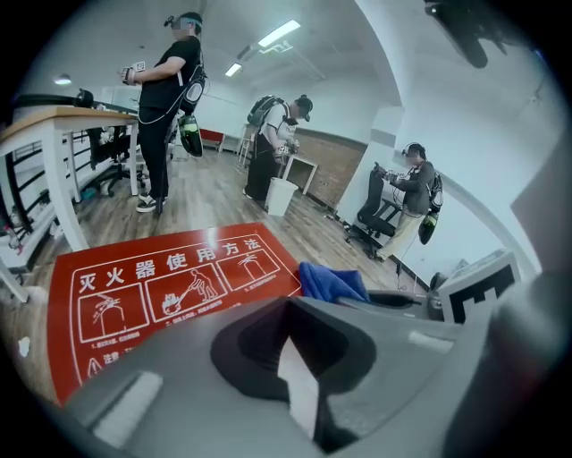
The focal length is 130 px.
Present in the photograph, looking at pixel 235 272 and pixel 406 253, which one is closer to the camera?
pixel 235 272

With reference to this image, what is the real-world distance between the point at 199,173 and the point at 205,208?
47.71 inches

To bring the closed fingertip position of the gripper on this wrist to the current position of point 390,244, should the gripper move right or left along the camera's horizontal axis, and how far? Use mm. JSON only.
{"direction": "right", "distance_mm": 1354}

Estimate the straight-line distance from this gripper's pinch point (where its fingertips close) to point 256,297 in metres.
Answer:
0.070

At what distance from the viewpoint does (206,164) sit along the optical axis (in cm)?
247.8

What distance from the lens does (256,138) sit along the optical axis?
4.307 feet

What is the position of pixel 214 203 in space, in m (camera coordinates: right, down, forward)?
(-0.771, -0.283, 1.311)

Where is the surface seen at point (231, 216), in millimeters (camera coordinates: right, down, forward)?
(-540, -138, 1242)

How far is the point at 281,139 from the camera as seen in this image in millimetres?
1319

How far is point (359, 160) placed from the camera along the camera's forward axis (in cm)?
202.3

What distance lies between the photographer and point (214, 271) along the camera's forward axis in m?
0.154

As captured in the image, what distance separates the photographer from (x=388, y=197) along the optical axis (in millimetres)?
1772

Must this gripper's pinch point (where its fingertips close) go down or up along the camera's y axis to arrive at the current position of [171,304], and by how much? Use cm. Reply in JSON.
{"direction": "down", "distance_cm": 2.2}

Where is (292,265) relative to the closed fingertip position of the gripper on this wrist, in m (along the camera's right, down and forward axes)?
(0.000, 0.006, 0.114)

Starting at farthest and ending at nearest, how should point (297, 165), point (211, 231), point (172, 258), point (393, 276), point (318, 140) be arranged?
point (297, 165)
point (318, 140)
point (393, 276)
point (211, 231)
point (172, 258)

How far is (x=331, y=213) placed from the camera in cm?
240.5

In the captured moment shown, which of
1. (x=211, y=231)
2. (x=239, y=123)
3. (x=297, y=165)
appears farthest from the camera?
(x=239, y=123)

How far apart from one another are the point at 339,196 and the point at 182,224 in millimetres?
2422

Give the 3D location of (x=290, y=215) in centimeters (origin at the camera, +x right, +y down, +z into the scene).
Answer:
(2.8, -19.8, 175.0)

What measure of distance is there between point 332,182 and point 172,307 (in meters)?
2.783

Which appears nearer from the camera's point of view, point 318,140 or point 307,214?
point 307,214

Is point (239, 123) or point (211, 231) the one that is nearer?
point (211, 231)

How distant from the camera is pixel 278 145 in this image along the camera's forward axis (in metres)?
1.257

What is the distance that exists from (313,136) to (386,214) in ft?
7.350

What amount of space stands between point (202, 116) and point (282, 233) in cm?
552.2

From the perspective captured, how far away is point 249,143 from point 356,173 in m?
2.927

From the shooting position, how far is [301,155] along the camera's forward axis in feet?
9.686
